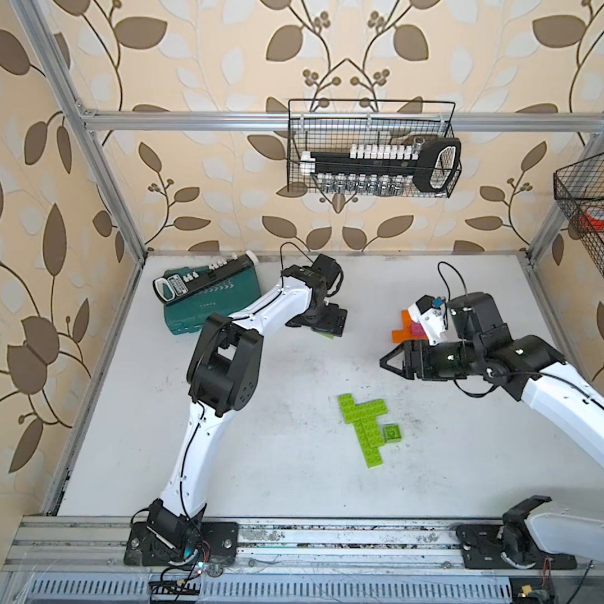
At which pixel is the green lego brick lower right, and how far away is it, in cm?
(373, 457), 85.5 cm
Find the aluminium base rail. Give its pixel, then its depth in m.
(71, 564), 0.734 m
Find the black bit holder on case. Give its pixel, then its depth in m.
(168, 288), 1.068 m
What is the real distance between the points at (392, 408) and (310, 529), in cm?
29.8
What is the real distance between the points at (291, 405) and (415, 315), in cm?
37.1
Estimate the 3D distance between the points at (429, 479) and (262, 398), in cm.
39.1
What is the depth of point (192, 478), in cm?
63.7
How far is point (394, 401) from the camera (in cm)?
93.8
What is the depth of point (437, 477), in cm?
83.8
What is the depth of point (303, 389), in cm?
96.0
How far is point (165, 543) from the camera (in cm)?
67.5
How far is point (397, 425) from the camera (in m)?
0.893
